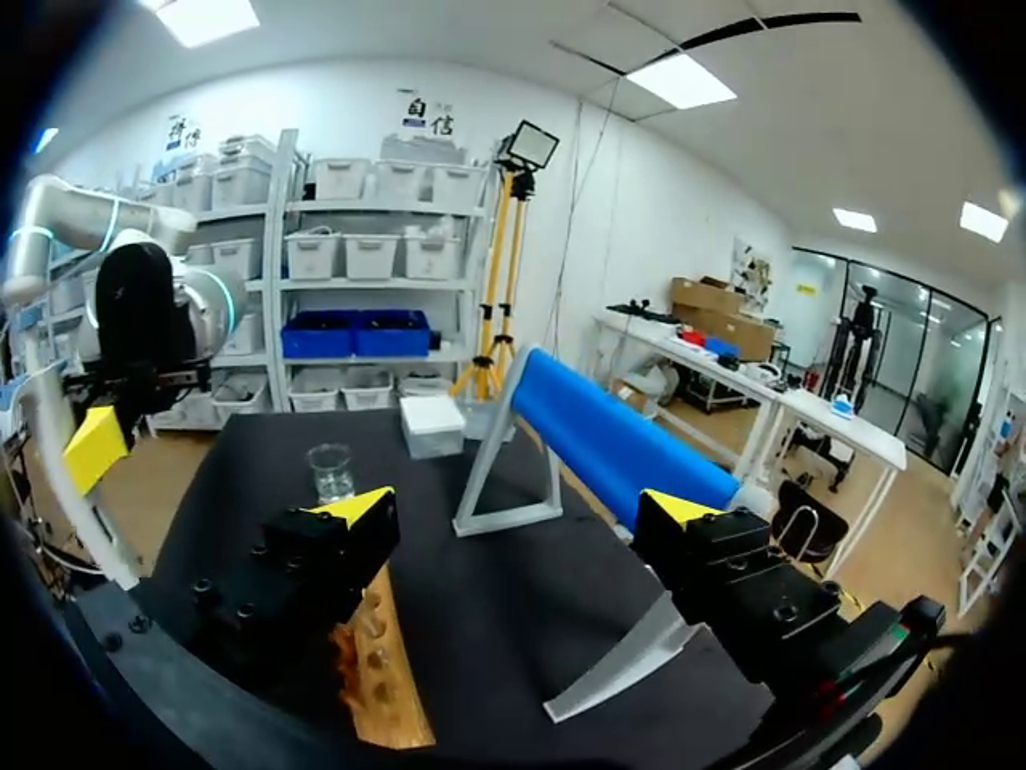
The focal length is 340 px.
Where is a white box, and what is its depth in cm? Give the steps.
Pixel: (433, 421)
Endpoints: (402, 429), (463, 423)
Span in pixels = √((463 - 402)² + (429 - 423)²) = 61 px
Actual span ≈ 11.0 cm
Distance from the camera = focal length × actual span / span in pixels = 340 × 11.0 / 61 = 61.3 cm
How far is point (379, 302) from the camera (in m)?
2.151
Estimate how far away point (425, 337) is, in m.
1.789
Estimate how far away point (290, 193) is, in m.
1.346
